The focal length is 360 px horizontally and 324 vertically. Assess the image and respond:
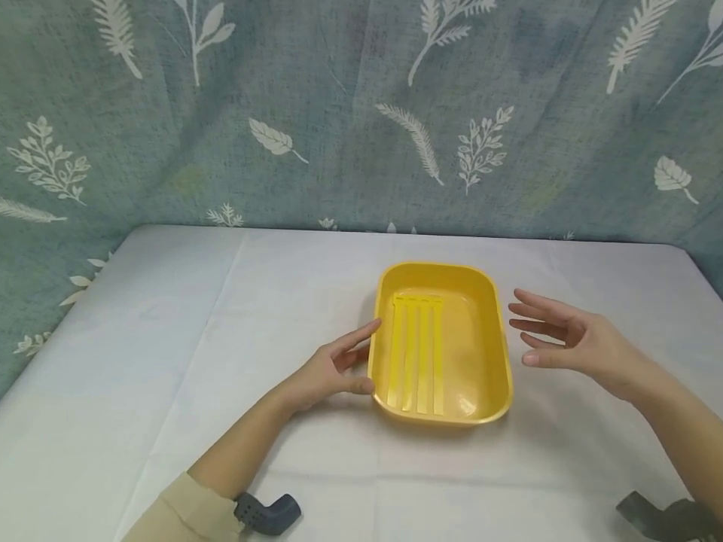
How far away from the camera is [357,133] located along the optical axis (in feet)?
1.728

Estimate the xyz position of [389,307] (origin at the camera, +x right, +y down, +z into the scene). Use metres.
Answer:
(0.044, 0.061, 0.553)

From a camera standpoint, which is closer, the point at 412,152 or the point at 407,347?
the point at 407,347

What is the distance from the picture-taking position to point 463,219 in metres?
0.659

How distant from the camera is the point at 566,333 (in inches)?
14.80

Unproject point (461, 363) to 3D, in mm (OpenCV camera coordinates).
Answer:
(134, 137, 483)

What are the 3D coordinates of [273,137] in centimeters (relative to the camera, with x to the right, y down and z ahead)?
(-13.7, -23.1, 56.9)

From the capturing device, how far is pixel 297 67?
49.1cm

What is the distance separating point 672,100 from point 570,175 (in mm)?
149

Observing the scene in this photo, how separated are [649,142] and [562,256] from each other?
22.1cm

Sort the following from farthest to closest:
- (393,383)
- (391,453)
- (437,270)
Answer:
(437,270) → (393,383) → (391,453)

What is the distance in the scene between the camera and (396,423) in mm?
439

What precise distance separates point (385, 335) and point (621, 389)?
0.285m

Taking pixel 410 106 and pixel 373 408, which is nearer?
pixel 373 408

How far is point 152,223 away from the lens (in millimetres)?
701

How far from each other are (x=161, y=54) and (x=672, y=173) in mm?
738

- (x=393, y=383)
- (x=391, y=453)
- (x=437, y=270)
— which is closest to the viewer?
(x=391, y=453)

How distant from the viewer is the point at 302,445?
0.425 m

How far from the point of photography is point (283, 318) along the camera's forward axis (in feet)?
1.798

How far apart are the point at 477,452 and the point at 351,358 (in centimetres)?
18.8

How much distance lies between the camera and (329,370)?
0.415 meters

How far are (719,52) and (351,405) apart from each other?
2.128 feet

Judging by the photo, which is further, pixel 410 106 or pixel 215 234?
pixel 215 234
